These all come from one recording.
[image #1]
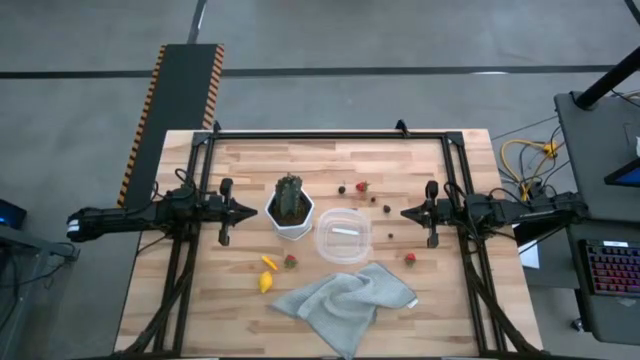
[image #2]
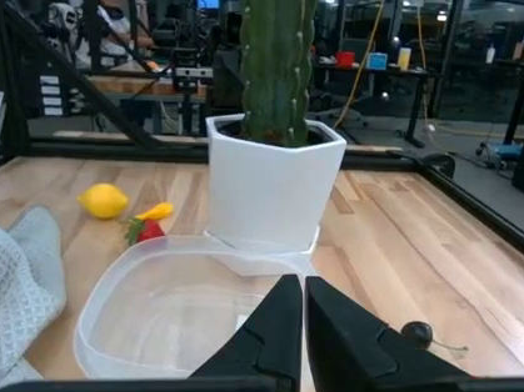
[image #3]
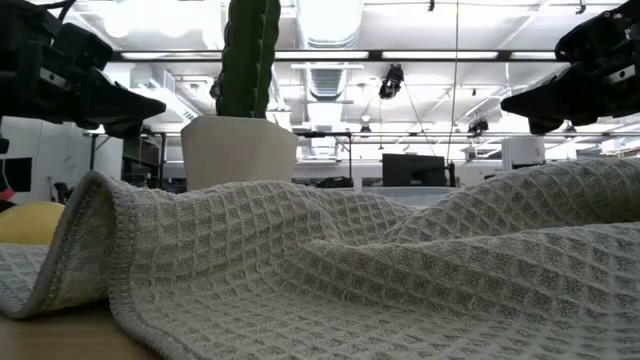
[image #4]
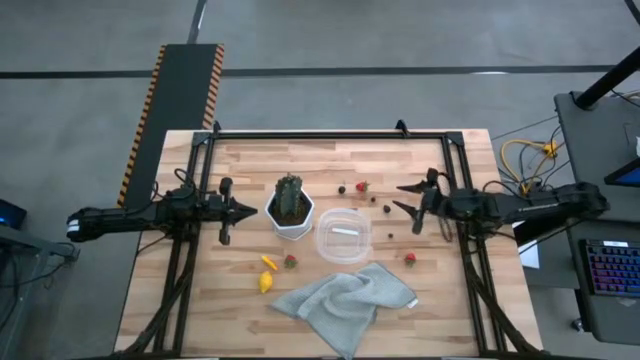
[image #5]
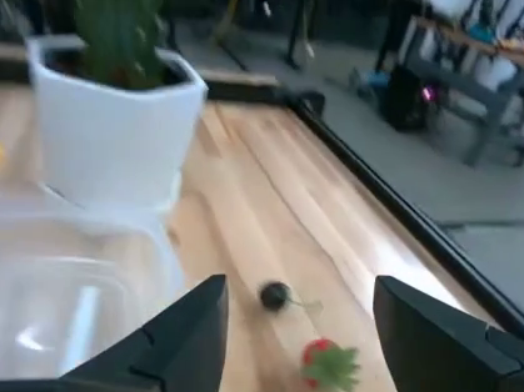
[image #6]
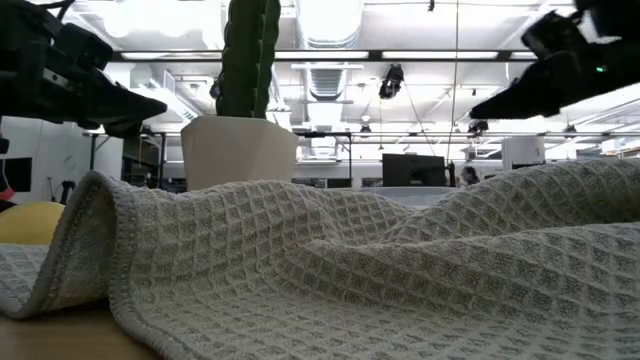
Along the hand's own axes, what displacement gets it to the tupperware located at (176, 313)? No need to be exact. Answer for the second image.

Left by 4 in / down by 5 in / forward by 8 in.

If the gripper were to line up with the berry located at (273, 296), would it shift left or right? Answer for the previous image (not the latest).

Left.

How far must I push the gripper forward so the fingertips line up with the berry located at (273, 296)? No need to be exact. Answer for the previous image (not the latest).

Roughly 8 in.

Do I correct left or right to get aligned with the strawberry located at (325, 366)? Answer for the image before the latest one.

Right.

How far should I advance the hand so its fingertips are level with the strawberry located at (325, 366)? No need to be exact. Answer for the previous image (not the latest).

Roughly 5 in.

